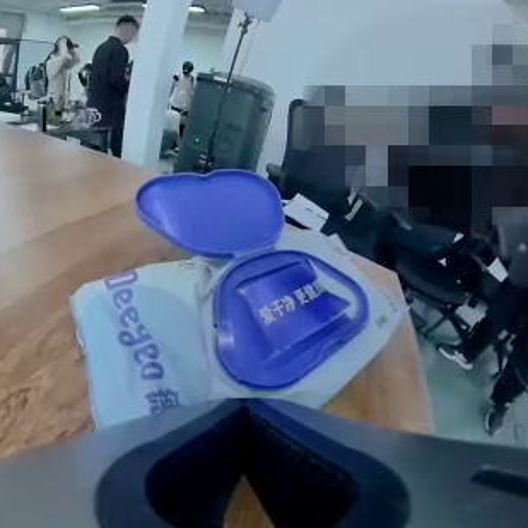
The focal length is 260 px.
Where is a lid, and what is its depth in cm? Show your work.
Pixel: (209, 207)
Edges: (142, 220), (281, 210)
Apparent size = √((281 − 142)² + (220 − 210)²) = 139 px
Actual size ≈ 10.6 cm
Distance from the camera = focal length × actual size / apparent size = 260 × 10.6 / 139 = 19.8 cm
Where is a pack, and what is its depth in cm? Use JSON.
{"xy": [137, 354], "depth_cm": 10.9}
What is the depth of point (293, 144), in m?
1.467
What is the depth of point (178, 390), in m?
0.101
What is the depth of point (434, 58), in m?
1.542
